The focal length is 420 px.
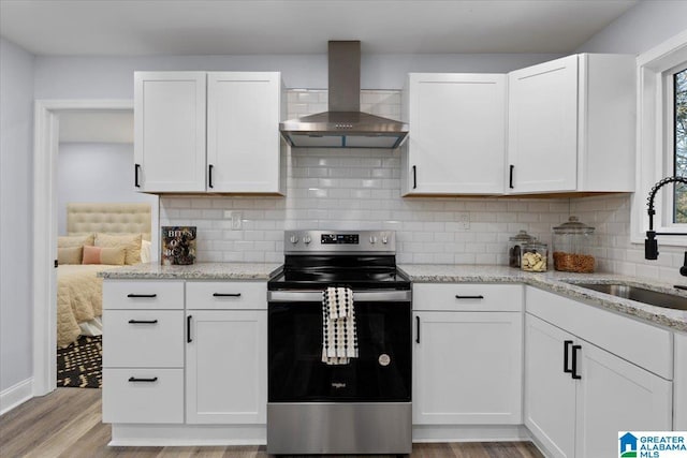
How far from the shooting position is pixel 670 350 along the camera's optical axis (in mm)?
1277

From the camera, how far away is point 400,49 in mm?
2855

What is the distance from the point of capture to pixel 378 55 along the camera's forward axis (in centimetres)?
293

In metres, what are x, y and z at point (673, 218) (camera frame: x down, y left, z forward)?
(-0.06, -1.71, 2.18)

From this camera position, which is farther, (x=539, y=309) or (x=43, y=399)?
(x=43, y=399)

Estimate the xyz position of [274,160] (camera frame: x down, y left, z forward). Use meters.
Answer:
(-0.42, 0.43, 2.60)

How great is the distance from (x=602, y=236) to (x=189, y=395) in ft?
8.53

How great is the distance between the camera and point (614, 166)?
229cm

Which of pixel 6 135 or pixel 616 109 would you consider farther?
pixel 6 135

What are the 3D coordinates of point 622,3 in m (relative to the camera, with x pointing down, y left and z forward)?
(-1.22, -1.51, 2.28)

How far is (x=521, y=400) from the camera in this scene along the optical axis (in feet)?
7.55

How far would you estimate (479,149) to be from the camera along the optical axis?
261cm

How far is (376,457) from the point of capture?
87.4 inches

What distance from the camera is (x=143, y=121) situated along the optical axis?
2605 millimetres

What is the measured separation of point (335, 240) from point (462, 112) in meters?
1.14

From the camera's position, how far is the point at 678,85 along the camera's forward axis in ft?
7.12

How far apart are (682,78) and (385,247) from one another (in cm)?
182

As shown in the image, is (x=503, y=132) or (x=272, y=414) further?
(x=503, y=132)

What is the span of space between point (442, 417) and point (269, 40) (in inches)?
99.0

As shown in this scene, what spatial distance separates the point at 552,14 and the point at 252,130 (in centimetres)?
186

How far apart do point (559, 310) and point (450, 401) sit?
800 mm
